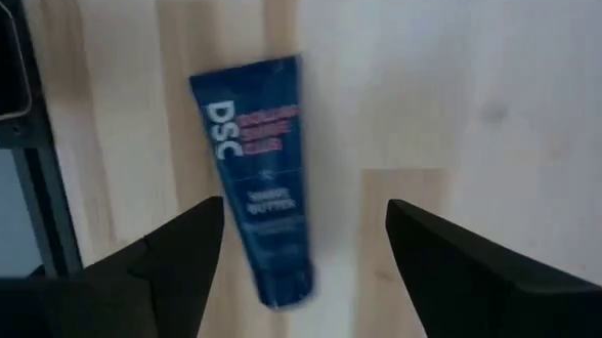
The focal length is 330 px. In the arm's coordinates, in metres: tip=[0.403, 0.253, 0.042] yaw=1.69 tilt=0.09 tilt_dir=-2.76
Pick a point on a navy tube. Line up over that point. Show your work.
Navy tube: pixel (255, 182)
Spot straight below the gripper: (302, 183)
Gap right in the image ≈ -0.019 m
Gap up in the image ≈ 0.000 m
Image right, in the arm's axes = (cos(yaw), sin(yaw)) = (cos(1.69), sin(1.69)) = (-0.119, 0.993)
Image up, in the arm's axes = (-sin(yaw), cos(yaw)) = (-0.993, -0.119)
Move = gap right × image right + gap up × image up = -0.019 × (-0.119, 0.993) + 0.000 × (-0.993, -0.119) = (0.002, -0.019) m
Target = tip + move = (0.403, 0.253) + (0.002, -0.019) = (0.405, 0.234) m
Length of the move = √(0.002² + (-0.019)²) = 0.019 m
Already lined up (within 0.02 m)? 0.019 < 0.02, so yes
